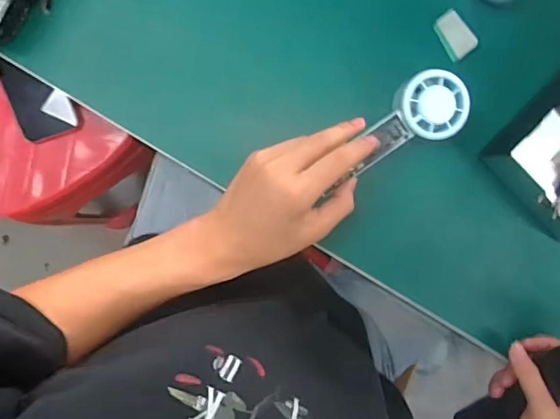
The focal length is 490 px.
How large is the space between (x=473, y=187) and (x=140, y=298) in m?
0.307

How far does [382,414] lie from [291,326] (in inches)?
4.27

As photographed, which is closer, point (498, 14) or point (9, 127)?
point (498, 14)

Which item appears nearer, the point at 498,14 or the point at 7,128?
the point at 498,14

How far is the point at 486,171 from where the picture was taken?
444 mm

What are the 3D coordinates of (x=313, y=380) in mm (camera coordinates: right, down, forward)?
(27, 123, 361)

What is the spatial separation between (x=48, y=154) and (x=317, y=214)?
0.524 m

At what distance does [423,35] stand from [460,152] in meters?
0.122

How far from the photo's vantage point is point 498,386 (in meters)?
0.446

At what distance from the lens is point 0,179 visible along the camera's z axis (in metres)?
0.788

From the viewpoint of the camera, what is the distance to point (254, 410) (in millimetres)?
285

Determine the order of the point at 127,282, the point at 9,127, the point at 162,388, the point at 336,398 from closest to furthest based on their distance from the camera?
the point at 162,388
the point at 336,398
the point at 127,282
the point at 9,127

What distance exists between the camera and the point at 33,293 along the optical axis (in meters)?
0.399

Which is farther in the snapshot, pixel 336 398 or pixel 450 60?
pixel 450 60

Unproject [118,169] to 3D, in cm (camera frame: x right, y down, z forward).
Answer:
(-23.9, -6.5, 81.1)

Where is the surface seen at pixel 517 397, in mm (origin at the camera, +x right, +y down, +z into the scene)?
(216, 171, 422)

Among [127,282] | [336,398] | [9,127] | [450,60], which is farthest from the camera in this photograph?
[9,127]

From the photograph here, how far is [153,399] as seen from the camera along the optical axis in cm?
26.2

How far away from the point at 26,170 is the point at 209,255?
50.0 centimetres

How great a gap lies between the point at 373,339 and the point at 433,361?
0.652 metres

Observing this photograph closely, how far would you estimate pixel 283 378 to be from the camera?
34.0cm

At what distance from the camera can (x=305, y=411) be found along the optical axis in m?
0.313

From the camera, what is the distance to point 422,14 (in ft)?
1.497
